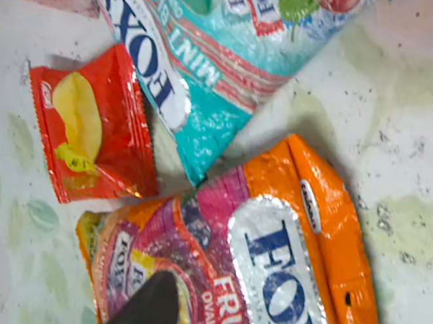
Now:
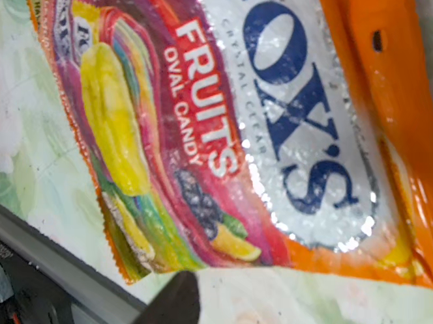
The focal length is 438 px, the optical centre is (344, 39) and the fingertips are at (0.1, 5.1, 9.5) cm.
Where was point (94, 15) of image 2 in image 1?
[149, 263]
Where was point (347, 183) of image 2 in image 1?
out of view
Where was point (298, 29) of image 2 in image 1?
[299, 290]
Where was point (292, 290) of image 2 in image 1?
out of view
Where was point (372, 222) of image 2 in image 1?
out of view
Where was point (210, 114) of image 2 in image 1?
out of view
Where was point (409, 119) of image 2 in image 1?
out of view
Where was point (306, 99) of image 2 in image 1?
out of view
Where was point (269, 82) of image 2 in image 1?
out of view
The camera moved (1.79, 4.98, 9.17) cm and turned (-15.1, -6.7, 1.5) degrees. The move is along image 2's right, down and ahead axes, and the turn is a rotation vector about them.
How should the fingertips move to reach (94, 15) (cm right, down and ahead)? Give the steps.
Same point in image 1: (149, 263)
Lens distortion: small
With the camera's turn undone = (149, 263) rotated by (15.1, 6.7, -1.5) degrees = (226, 130)
Parallax in x = 226 − 94 = 132 px
Pixels from centre = 226 − 344 = -118 px
Depth = (focal length × move right − pixels from centre × move ahead) / parallax = (438 × 1.79 − (-118) × 9.17) / 132 = (784.02 − (-1082.06)) / 132 = 1866.08 / 132 = 14.1 cm
Right of the camera = (x − centre x) × depth / focal length = (94 − 344) × 14.1 / 438 = -8.0 cm
Down from the camera = (y − centre y) × depth / focal length = (15 − 39) × 14.1 / 438 = -0.8 cm
Offset = (right, down, depth) − fingertips = (-8.0, -0.8, 14.1) − (0.1, 5.1, 9.5) = (-8.1, -5.9, 4.6) cm
If I closed now, would that point be between the fingertips? no
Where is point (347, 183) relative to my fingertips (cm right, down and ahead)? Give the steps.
Same point in image 1: out of view, so can't triangulate
Estimated depth ≈ 11.3 cm
Right of the camera ≈ 0.1 cm
Down from the camera ≈ 3.5 cm
Offset = (right, down, depth) − fingertips = (0.1, 3.5, 11.3) − (0.1, 5.1, 9.5) = (0.0, -1.6, 1.8) cm
If I closed now, would that point be between the fingertips? no
